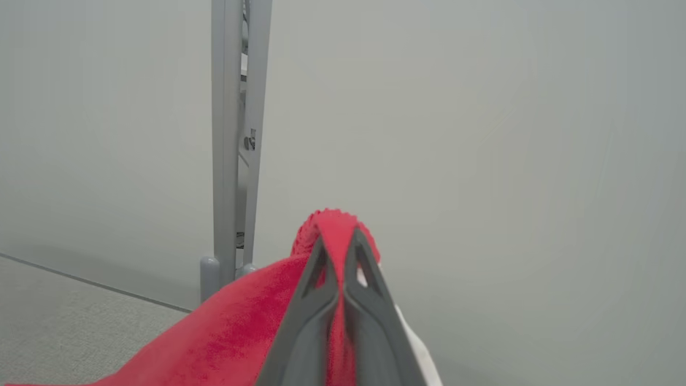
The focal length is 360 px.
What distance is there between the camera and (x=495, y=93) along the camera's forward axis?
429 mm

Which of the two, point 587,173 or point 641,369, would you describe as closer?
point 587,173

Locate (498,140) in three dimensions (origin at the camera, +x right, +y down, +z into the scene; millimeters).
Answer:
(190, -64, 448)

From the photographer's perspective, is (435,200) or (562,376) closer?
(435,200)

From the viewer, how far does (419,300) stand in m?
0.537

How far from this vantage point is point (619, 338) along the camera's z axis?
522mm

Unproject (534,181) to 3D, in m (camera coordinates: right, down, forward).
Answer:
(0.241, -0.015, 0.459)

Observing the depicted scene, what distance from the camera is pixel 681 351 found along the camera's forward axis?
506mm

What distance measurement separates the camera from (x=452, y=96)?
437 millimetres

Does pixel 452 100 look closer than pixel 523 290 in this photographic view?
Yes

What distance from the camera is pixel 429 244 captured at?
1.655ft

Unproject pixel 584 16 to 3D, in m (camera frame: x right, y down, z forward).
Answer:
(0.254, -0.186, 0.385)

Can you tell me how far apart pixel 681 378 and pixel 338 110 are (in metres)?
0.652

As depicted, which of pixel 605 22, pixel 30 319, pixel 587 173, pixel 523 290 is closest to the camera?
pixel 30 319

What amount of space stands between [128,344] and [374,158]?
13.37 inches

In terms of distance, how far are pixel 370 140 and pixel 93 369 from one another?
374 millimetres

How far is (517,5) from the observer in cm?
39.4

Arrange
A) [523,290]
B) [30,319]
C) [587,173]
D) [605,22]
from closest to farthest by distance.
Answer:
1. [30,319]
2. [605,22]
3. [587,173]
4. [523,290]

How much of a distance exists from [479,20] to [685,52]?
0.703 ft

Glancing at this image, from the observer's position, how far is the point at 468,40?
1.355ft

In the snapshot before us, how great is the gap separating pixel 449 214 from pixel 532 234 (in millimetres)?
115

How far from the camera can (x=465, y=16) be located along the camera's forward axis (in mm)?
405

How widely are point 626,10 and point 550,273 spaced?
32.8cm
